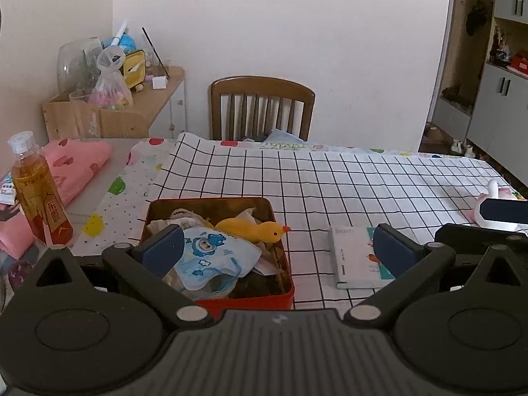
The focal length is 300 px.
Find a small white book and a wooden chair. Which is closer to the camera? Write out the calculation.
Small white book: pixel (355, 256), depth ≈ 39.9 cm
Wooden chair: pixel (263, 106), depth ≈ 131.3 cm
Depths: 39.9 < 131.3
Answer: small white book
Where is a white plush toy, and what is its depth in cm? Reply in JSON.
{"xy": [493, 189], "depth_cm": 45.0}
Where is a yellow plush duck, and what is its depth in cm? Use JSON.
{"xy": [255, 230], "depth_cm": 36.5}
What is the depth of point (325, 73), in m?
1.327
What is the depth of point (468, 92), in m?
2.670
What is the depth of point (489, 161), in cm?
229.2
